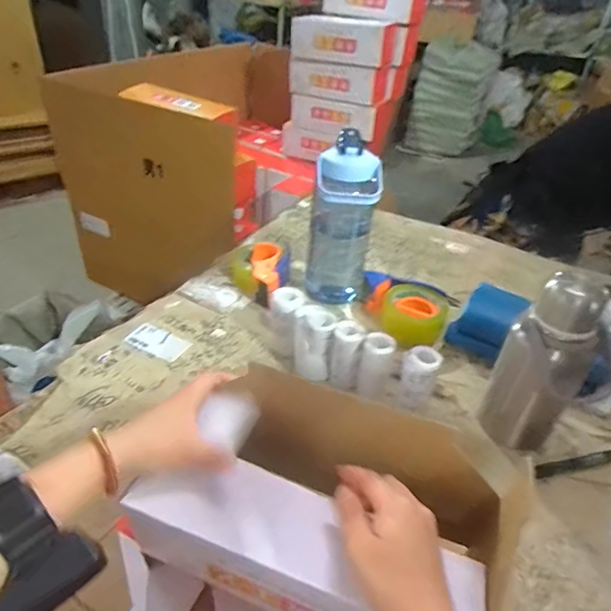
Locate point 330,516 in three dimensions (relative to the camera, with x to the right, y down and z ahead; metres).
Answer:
(0.020, 0.171, 0.376)

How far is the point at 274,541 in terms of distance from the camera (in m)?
0.37

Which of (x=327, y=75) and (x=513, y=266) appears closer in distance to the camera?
(x=513, y=266)

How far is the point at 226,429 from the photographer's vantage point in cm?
40.9

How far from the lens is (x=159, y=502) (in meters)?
0.39

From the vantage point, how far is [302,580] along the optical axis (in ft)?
1.14

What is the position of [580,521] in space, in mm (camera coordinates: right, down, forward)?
(329, 259, 556)

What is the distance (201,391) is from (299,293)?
0.32 m

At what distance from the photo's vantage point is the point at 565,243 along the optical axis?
4.512 feet

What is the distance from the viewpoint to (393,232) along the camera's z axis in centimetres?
115.3

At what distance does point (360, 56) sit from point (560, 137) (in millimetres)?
638

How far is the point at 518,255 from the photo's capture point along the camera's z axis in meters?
1.06

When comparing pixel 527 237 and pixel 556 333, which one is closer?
pixel 556 333

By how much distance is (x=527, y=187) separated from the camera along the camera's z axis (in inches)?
53.00

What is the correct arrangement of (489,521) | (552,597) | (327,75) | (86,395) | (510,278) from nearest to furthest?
(489,521)
(552,597)
(86,395)
(510,278)
(327,75)

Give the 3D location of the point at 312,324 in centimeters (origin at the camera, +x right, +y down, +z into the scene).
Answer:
(1.0, 2.8, 68.6)

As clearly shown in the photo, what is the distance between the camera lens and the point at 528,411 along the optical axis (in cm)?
60.5

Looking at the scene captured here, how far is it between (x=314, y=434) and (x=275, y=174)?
1.25m

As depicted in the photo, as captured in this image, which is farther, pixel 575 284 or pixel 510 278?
pixel 510 278

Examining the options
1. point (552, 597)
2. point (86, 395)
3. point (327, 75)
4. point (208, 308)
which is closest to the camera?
point (552, 597)

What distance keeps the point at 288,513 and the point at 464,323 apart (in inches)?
19.73

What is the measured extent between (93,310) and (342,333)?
76.0 cm

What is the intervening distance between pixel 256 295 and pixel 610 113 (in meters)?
1.12
